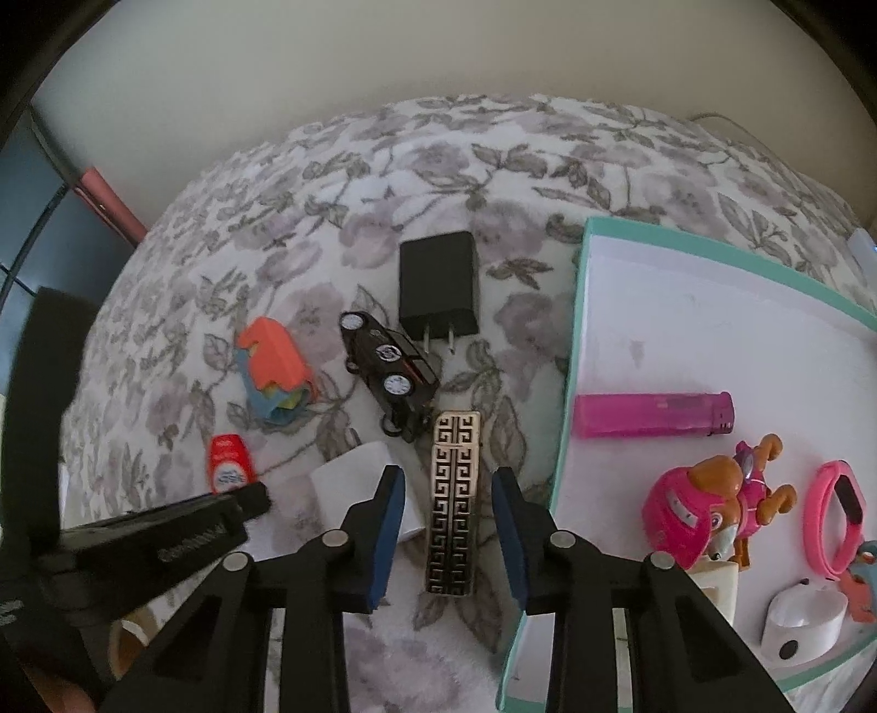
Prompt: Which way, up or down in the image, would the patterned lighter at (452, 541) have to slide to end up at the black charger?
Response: up

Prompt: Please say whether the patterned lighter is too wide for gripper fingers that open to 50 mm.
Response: no

